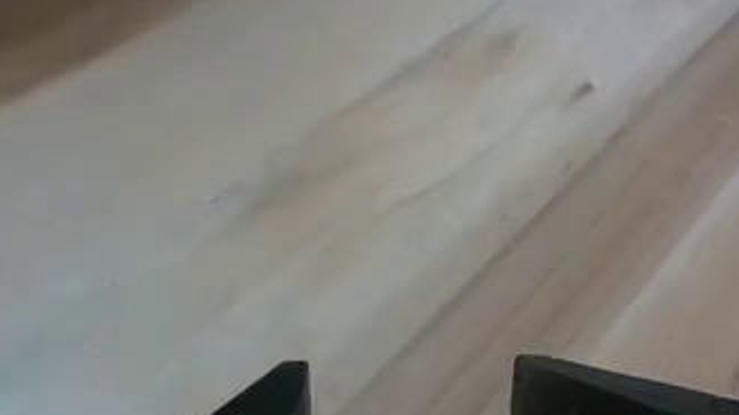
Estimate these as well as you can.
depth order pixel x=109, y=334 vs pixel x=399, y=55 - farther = Pixel x=399, y=55
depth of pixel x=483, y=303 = 17.5 centimetres
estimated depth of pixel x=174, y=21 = 18.4 centimetres
